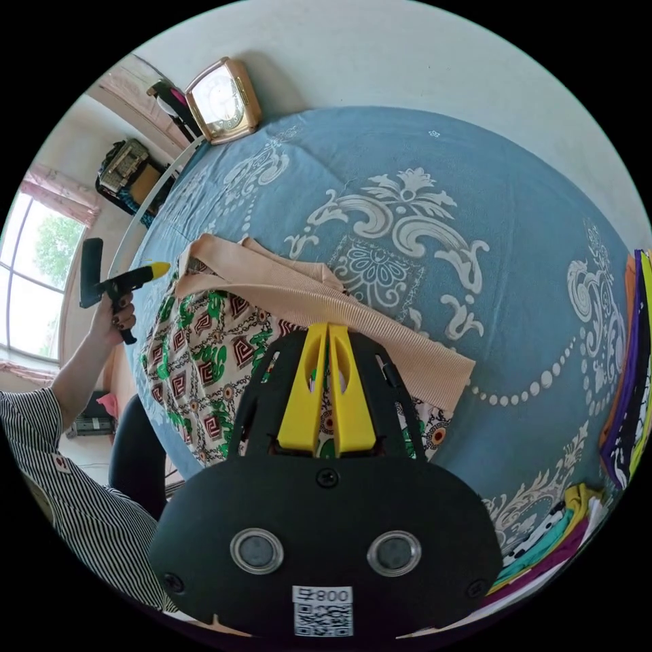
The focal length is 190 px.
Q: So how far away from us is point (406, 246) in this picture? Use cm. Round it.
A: 27 centimetres
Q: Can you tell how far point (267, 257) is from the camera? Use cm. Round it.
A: 35 centimetres
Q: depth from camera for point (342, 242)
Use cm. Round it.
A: 31 centimetres
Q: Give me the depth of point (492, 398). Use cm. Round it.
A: 19 centimetres
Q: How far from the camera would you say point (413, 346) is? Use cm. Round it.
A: 22 centimetres
